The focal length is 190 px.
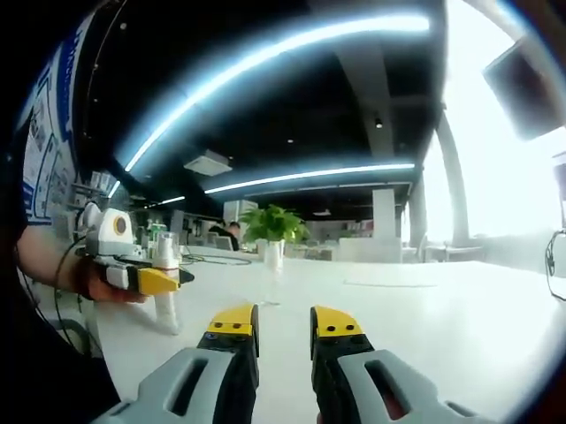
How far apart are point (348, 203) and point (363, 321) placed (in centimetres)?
564.6

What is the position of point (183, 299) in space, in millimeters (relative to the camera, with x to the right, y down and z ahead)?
(-205, 153, 289)

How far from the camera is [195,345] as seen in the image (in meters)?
0.150

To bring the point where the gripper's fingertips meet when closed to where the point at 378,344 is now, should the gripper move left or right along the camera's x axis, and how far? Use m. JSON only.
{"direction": "right", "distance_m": 0.094}

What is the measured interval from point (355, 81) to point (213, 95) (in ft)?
6.436

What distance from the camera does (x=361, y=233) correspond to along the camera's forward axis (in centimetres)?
521.6

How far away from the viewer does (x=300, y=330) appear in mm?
226

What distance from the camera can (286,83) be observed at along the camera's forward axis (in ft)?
6.649

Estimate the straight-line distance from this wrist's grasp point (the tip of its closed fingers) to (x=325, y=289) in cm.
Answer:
37.9

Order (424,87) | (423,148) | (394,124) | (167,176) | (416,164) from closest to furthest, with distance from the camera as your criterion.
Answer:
(424,87) → (394,124) → (423,148) → (416,164) → (167,176)

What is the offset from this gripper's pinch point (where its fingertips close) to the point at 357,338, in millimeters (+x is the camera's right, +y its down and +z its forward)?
(17, -3, -62)

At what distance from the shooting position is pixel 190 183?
15.753 feet

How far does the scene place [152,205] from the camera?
4979 millimetres

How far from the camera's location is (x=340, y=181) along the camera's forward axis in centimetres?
476.8

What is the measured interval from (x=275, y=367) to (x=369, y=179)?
16.342ft

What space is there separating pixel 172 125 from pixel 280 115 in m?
2.014

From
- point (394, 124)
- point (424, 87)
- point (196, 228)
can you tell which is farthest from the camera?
point (196, 228)

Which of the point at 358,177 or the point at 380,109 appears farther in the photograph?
the point at 358,177

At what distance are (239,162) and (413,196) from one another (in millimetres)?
4644

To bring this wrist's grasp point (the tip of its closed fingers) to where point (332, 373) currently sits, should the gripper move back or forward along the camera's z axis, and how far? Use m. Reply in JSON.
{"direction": "back", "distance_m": 0.079}

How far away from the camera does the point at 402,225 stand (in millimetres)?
4977

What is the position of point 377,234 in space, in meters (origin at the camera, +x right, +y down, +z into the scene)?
(2.310, 0.439, 4.724)

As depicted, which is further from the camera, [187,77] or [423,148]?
[423,148]

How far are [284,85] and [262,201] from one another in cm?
388.8

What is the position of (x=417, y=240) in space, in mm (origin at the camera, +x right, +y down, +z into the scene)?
(3219, 573, 4011)

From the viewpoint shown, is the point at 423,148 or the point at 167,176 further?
the point at 167,176

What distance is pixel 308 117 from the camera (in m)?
2.668
